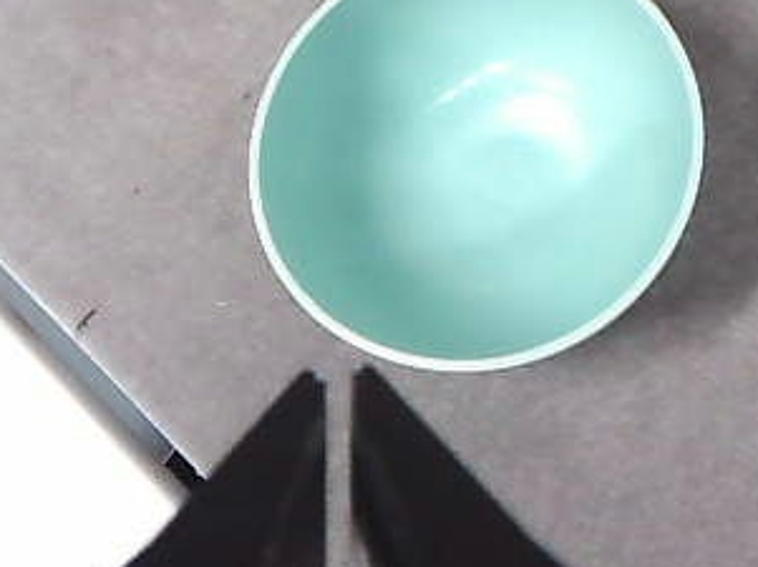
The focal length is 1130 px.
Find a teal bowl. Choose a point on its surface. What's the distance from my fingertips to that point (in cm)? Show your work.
Where the fingertips would meet: at (341, 408), depth ≈ 12.3 cm
Teal bowl: at (477, 137), depth ≈ 35.5 cm
Ahead = object depth − fingertip depth = 35.5 − 12.3 = 23.2 cm
Right of the fingertips ≈ 4.4 cm
Down from the fingertips ≈ -2.9 cm
Straight-line distance = √(ahead² + right² + down²) = √(23.2² + 4.4² + (-2.9)²) = 23.8 cm
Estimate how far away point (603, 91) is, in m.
0.34
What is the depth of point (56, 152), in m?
0.40
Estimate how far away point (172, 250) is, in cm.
37.6
